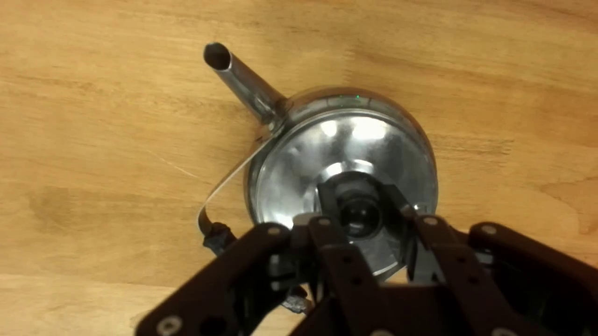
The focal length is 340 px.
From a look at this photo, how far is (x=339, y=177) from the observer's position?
0.526 ft

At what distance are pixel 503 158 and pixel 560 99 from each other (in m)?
0.054

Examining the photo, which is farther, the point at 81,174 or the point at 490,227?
the point at 81,174

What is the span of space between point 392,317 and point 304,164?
0.095m

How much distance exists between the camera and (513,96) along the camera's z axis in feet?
0.786

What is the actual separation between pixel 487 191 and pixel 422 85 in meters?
0.098

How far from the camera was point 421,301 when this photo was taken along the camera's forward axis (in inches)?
3.54

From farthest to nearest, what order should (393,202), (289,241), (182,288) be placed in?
(393,202)
(289,241)
(182,288)

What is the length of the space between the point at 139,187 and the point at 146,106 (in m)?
0.059

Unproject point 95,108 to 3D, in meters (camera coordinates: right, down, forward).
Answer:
(-0.136, -0.041, 0.228)

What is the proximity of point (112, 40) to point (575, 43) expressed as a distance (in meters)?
0.304

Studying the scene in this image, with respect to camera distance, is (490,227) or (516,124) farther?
(516,124)

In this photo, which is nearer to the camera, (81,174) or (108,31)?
(108,31)

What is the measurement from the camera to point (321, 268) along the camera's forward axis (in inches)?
3.86

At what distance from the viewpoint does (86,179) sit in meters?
0.241

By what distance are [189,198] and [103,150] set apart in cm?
6.7

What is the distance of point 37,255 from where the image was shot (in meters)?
0.255

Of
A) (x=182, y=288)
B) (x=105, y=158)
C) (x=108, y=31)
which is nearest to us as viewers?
(x=182, y=288)

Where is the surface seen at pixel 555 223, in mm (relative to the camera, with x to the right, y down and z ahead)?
(200, 42, 269)

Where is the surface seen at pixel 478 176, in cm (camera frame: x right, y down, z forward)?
(13.3, 0.5, 25.5)

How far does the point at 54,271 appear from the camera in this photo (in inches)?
10.24

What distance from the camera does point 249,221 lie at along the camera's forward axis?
25.8 centimetres

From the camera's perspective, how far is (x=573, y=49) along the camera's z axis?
232mm
